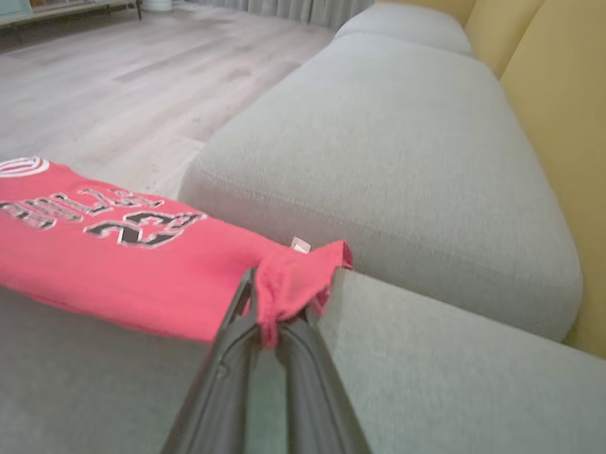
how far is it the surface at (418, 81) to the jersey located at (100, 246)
About 75.4 cm
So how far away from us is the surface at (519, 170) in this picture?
About 52.1 cm
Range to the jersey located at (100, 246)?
About 20.4 cm
